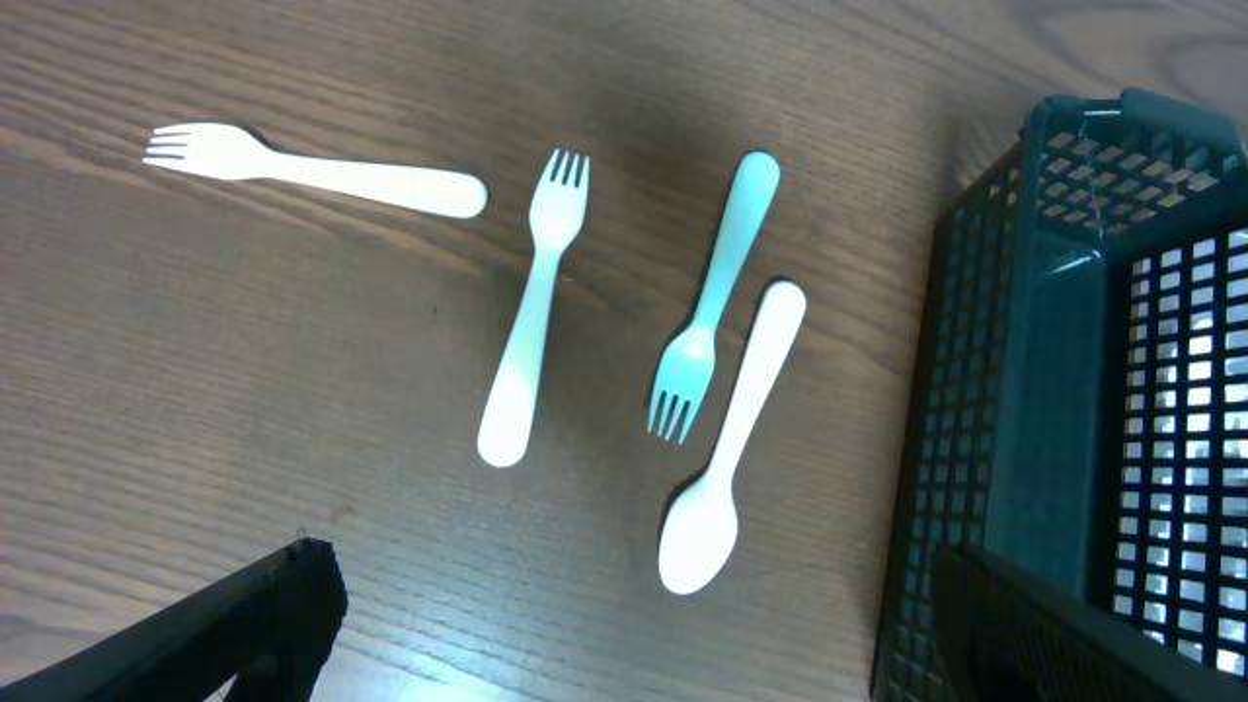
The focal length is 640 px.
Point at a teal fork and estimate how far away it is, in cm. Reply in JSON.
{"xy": [712, 293], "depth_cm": 31.7}
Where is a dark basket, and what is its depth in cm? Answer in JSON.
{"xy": [1053, 351], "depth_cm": 33.6}
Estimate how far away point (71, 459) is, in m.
0.269
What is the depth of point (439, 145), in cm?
31.7
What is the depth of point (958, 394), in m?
0.279
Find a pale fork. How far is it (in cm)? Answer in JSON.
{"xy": [533, 312], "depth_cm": 30.6}
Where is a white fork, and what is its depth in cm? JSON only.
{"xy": [312, 166], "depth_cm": 30.5}
